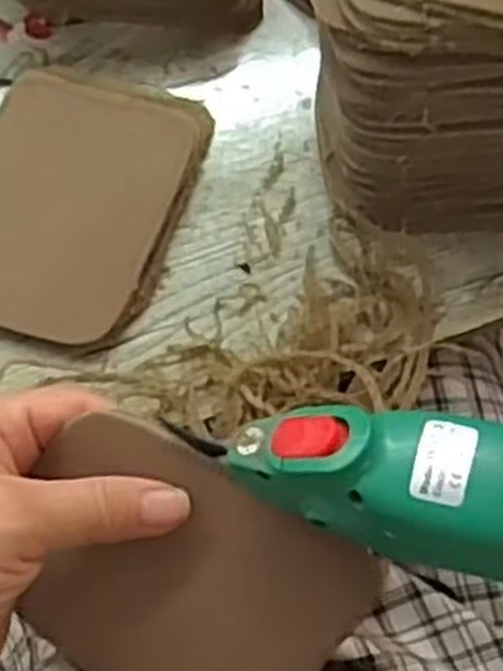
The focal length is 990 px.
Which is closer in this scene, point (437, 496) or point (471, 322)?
point (437, 496)

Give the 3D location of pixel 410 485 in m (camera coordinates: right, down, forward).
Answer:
(0.044, 0.042, 0.272)

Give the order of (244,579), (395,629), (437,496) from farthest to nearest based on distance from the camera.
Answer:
(395,629) > (244,579) > (437,496)

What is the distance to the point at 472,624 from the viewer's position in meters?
0.407

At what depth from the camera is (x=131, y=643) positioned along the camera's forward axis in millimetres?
326

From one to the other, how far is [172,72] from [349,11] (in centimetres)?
13.6

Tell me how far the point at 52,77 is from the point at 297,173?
123mm

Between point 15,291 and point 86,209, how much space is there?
0.155 feet

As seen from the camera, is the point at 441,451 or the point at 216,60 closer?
the point at 441,451

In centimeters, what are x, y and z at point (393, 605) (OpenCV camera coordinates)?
(6.0, 11.6, 41.5)

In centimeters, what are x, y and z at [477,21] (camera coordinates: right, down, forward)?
(8.2, -11.3, 35.7)

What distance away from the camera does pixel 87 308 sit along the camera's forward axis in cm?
43.6

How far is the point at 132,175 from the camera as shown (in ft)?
1.466

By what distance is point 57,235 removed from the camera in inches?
17.41

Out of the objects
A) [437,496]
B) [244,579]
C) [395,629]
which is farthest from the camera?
[395,629]

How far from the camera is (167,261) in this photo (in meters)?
0.452

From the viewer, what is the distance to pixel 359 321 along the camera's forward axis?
43.5 cm

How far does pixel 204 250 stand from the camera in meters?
0.454

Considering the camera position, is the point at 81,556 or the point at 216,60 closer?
the point at 81,556

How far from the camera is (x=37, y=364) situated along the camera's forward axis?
431 mm

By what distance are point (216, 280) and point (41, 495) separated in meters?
0.175

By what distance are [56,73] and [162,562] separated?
26.1cm

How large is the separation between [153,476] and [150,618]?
48 mm
